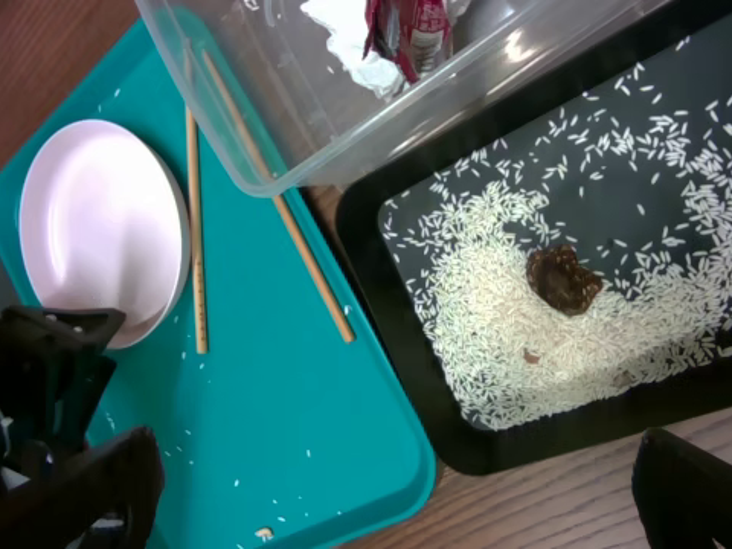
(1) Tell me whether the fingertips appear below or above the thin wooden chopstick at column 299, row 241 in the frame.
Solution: The fingertips appear below the thin wooden chopstick at column 299, row 241 in the frame.
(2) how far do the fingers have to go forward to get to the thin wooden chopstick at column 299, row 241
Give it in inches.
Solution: Estimated 10.1 inches.
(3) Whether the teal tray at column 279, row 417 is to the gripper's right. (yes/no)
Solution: no
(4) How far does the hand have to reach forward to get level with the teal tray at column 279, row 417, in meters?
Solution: Close to 0.224 meters.
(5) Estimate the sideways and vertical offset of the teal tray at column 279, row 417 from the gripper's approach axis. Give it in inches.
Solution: To line the gripper up with the teal tray at column 279, row 417 in its own frame, it should move 3.5 inches to the left and 7.3 inches down.
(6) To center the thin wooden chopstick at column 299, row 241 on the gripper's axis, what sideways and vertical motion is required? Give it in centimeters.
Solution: It's 7.0 centimeters to the left and 5.5 centimeters down.
